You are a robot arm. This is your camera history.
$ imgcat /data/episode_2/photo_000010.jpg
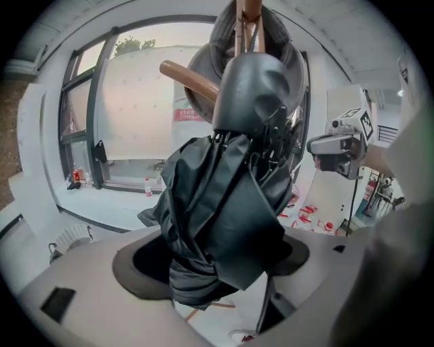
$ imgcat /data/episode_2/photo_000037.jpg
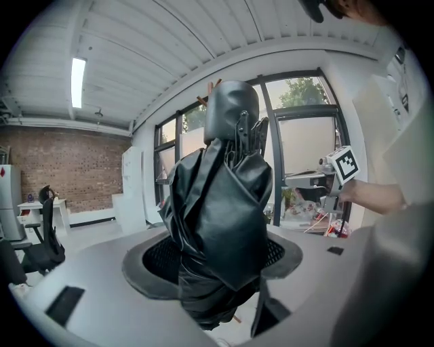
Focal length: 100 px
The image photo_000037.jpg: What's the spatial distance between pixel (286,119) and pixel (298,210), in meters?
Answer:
1.221
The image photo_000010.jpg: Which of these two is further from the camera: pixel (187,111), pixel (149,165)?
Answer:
pixel (149,165)
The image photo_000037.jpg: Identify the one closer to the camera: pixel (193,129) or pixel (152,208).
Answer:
pixel (193,129)
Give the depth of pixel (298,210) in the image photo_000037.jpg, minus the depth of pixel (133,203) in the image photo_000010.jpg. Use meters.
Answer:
0.229
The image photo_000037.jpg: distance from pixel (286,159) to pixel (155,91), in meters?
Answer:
2.670
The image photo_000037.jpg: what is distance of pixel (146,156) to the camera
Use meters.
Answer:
2.221
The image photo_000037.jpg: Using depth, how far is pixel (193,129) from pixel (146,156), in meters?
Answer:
1.396
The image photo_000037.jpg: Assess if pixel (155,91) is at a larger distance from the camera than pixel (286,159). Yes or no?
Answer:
yes
